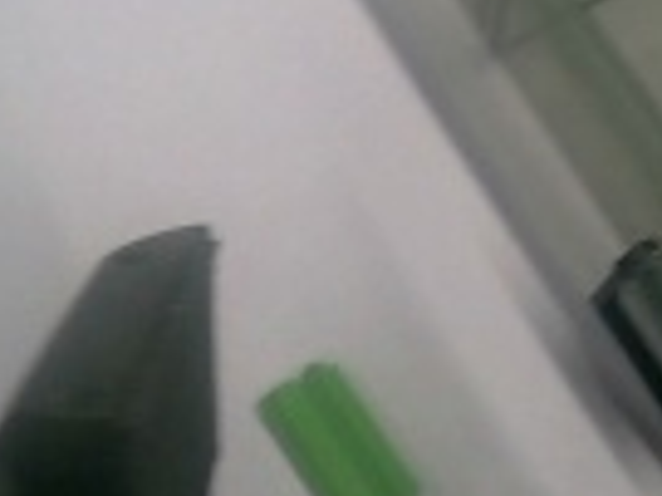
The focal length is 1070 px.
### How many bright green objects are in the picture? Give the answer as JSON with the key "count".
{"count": 1}

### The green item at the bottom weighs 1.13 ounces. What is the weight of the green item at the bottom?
The green item weighs 1.13 ounces.

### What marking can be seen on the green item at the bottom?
It has a darker line or groove running along its length.

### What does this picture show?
A blurry close-up of a pale surface with a green item at the bottom, a dark tapered shape at the left, and a black object at the right edge.

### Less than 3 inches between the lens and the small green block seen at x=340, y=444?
no

